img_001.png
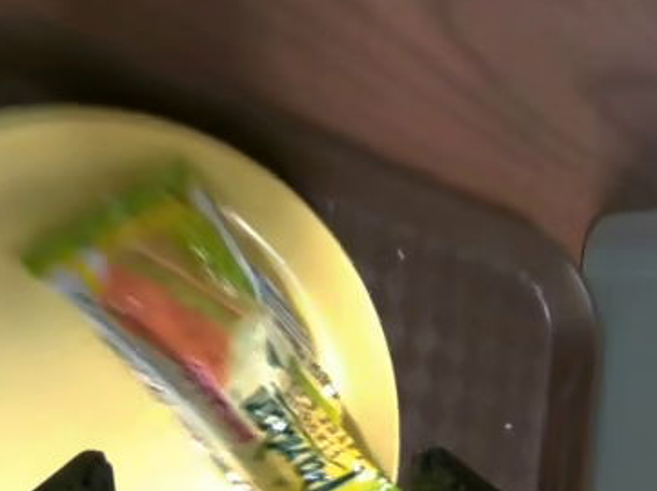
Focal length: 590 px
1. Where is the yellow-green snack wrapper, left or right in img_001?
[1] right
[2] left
[2] left
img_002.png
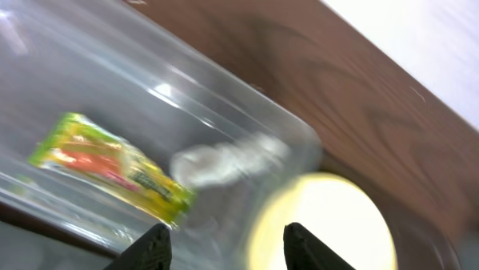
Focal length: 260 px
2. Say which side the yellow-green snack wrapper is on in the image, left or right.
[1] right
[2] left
[2] left
